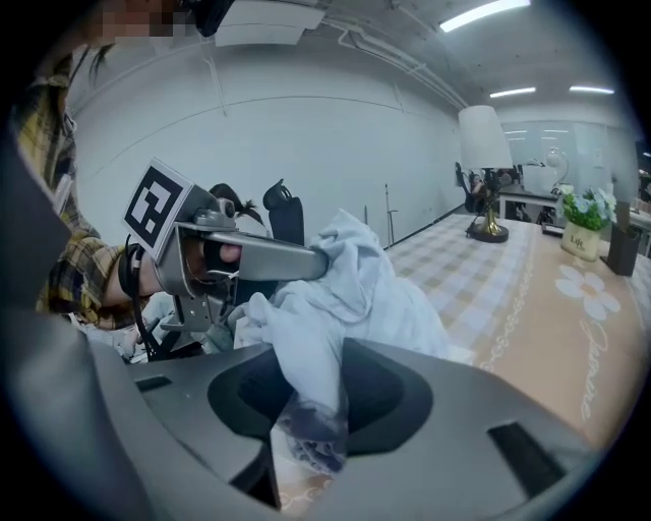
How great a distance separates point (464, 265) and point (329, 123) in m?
1.796

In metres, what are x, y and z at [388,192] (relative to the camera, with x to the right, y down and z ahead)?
(0.831, -0.876, 1.846)

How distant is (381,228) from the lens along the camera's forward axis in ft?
6.305

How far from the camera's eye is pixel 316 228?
1.531 meters

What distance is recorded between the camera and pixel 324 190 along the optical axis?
1.472m

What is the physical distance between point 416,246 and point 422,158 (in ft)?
8.807

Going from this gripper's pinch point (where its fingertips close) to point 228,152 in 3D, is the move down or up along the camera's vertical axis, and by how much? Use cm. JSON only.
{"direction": "up", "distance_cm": 95.6}

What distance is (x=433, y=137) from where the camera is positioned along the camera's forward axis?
6.946ft

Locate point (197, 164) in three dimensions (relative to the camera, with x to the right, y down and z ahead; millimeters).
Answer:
(-1046, -781, 922)

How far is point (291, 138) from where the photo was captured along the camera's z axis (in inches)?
47.40

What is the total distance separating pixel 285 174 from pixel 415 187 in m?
1.991

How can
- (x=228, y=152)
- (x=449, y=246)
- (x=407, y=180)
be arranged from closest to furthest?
1. (x=449, y=246)
2. (x=228, y=152)
3. (x=407, y=180)

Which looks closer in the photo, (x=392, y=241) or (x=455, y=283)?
(x=455, y=283)

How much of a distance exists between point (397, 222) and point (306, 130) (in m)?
1.621

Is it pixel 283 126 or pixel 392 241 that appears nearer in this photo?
pixel 283 126

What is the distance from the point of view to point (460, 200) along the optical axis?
301.4 centimetres

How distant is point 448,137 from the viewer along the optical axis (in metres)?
2.369

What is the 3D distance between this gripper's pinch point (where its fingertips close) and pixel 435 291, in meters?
0.265

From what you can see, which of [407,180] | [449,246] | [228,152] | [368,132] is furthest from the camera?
[407,180]

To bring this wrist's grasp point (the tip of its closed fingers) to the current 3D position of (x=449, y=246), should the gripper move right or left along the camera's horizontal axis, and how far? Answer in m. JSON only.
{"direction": "right", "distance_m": 0.372}

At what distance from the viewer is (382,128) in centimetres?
160.0

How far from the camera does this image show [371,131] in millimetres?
1542

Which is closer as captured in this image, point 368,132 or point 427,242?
point 427,242

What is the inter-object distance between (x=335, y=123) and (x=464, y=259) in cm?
181.1

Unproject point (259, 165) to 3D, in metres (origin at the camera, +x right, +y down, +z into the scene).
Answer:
(-0.567, -0.818, 1.155)

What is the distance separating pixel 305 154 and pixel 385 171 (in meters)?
1.073

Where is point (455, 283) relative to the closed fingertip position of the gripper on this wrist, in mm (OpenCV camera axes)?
(269, -4, 145)
